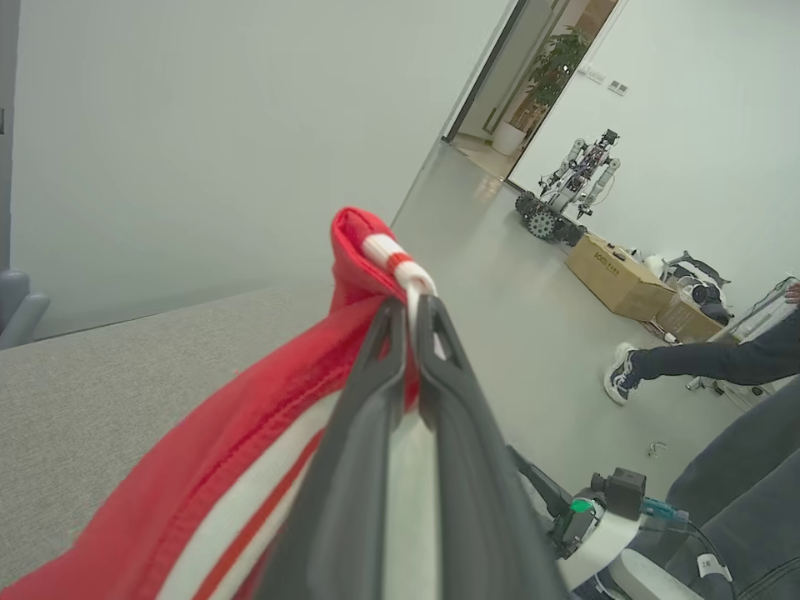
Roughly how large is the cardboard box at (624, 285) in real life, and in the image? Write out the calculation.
Real span ≈ 78.9 cm
Edge pixels: (576, 245), (656, 313)
Span in pixels = √((656 - 576)² + (313 - 245)²) = 105 px
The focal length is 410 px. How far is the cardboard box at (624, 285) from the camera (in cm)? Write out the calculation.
Distance from the camera = focal length · real span / span in pixels = 410 · 78.9 / 105 = 308.1 cm
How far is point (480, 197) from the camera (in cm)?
375.9
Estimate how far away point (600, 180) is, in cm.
362.7
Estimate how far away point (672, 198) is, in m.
3.62
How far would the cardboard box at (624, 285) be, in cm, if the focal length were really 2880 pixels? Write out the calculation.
Distance from the camera = focal length · real span / span in pixels = 2880 · 78.9 / 105 = 2164.1 cm
